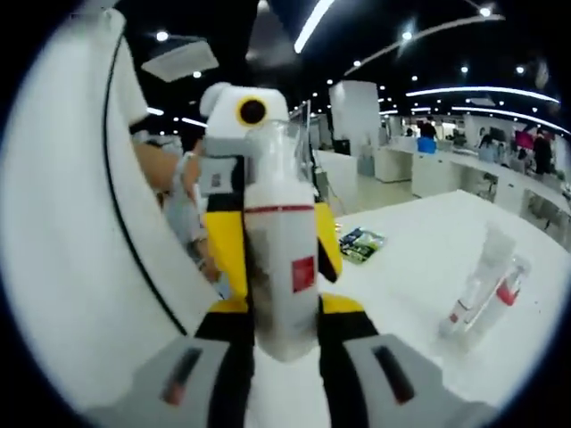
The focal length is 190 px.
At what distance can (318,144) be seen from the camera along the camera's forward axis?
5.379 m

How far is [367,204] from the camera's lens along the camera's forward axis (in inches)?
100.86

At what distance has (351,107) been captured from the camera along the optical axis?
395.7 cm

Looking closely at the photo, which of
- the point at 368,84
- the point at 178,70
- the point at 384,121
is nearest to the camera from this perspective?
the point at 178,70

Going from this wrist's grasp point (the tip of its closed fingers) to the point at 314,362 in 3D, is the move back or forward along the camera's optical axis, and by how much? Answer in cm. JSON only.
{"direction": "forward", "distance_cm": 8.2}

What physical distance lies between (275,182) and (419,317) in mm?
345

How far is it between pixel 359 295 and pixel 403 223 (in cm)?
35.6

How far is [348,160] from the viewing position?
6.630ft

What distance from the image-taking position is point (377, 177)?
3607mm

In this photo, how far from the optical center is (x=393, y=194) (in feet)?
9.161

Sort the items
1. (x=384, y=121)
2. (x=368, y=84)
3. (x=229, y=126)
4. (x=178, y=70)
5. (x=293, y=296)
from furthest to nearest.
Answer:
1. (x=384, y=121)
2. (x=368, y=84)
3. (x=178, y=70)
4. (x=229, y=126)
5. (x=293, y=296)

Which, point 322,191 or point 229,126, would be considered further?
point 322,191

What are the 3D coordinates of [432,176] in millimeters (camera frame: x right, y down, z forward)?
(2136, -523, 2104)

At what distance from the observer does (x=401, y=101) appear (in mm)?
4154

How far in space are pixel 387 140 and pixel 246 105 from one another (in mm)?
4262

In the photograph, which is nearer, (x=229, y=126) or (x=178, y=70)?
(x=229, y=126)

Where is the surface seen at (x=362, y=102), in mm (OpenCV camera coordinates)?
(1931, -2795, 3895)

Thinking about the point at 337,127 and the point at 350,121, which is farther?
the point at 337,127

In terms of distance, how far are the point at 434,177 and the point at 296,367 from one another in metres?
2.918

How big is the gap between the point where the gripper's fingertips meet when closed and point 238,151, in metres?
0.123

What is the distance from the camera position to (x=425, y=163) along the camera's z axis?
2187mm

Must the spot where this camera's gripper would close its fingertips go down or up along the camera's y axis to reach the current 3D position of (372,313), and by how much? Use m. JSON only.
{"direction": "down", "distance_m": 0.125}

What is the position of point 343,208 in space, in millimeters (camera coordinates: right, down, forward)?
(695, -53, 2209)

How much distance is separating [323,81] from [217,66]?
3210 millimetres

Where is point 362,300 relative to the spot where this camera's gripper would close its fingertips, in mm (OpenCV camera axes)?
(133, 112, 181)

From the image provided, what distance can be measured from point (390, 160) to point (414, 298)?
3696mm

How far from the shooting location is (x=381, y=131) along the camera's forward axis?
3380 mm
